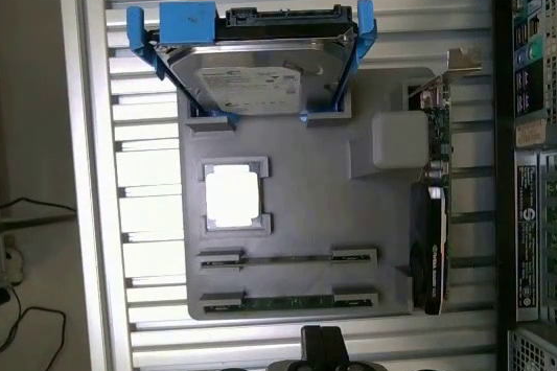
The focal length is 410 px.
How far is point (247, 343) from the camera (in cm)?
36.5
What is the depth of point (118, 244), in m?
0.360
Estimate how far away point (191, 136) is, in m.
0.346
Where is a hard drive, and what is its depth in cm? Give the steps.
Location: (252, 63)
Edge pixels: (146, 60), (362, 56)
Apparent span = √((362 - 146)² + (60 - 56)²) = 216 px
Physical span ≈ 11.2 cm
Depth = focal length × physical span / apparent span = 410 × 11.2 / 216 = 21.3 cm
